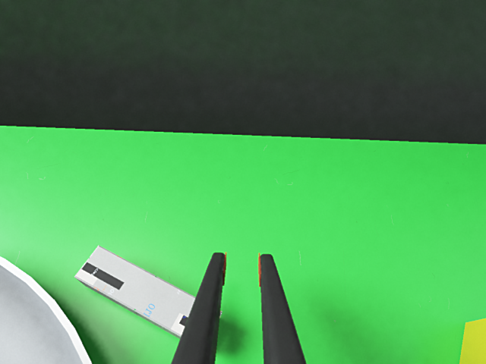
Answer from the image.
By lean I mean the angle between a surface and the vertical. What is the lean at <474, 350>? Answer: approximately 0 deg
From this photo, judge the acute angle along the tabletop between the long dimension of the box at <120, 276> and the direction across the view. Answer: approximately 26 deg
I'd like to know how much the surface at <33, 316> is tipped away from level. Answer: approximately 32 deg
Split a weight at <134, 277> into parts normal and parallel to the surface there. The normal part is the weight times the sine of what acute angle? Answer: approximately 90 deg
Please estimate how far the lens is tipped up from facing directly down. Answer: approximately 31 deg
